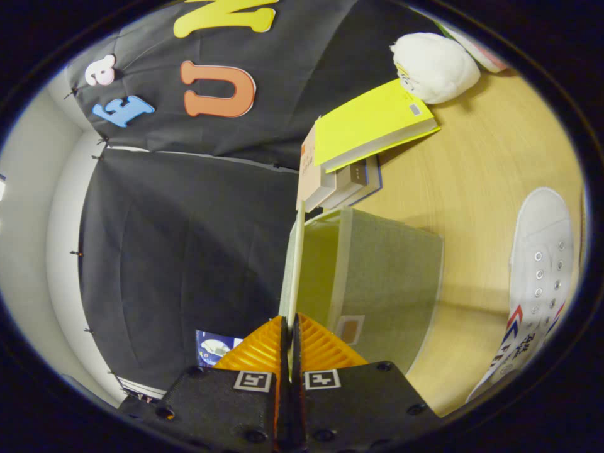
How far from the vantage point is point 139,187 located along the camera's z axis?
30.47 inches

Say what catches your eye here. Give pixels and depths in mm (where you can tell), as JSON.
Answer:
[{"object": "white plush toy", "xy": [435, 66]}, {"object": "yellow book", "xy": [369, 123], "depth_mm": 324}, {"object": "table", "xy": [486, 170]}, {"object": "box", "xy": [385, 283], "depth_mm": 181}]

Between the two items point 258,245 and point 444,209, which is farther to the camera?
point 258,245

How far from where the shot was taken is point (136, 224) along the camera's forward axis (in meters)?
0.763

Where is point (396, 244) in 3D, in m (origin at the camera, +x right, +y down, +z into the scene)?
(0.098, 0.021, 0.193)

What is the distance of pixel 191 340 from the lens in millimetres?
785

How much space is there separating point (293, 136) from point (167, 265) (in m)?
0.877

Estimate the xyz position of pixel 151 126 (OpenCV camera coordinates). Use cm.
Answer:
(-70.1, -56.0, 63.6)

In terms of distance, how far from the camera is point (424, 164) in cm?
30.6

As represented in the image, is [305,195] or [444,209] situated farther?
[305,195]

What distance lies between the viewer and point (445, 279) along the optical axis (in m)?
0.223

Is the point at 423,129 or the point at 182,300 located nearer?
the point at 423,129

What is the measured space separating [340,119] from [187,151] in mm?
866

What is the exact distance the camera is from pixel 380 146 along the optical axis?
0.323 m

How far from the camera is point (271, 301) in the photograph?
0.940m

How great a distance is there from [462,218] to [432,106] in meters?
0.257

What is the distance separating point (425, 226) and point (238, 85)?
0.678 m

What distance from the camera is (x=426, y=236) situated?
0.222m
